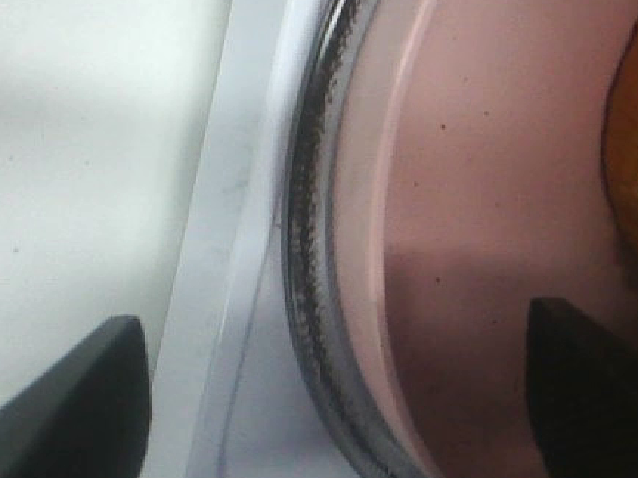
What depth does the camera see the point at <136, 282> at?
The depth is 20.9 cm.
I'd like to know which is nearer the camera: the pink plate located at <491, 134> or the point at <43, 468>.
The point at <43, 468>, by the look of it.
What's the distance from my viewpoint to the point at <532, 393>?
12.5 cm or so.
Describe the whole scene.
This is a blurry close-up of a round pink item with a dark, shiny rim, resting on a pale surface. Part of an orange-brown object shows at the right edge. Two dark gripper fingers reach in from the lower left and lower right.
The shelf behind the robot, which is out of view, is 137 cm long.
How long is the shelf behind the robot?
137 cm
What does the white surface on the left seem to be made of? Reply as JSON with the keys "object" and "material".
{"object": "white surface", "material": "unclear, has a smooth painted or laminated look"}
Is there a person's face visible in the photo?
No, there isn't.
